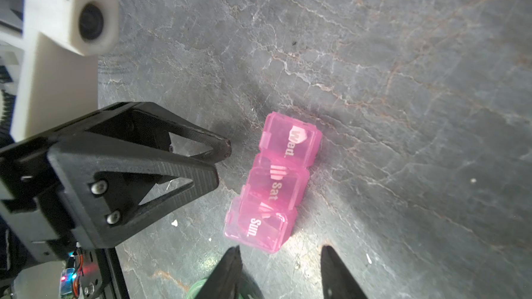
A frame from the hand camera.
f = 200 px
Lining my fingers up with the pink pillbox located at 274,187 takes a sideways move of 0.005 meters left.
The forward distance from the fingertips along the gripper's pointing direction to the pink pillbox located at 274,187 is 0.049 meters.
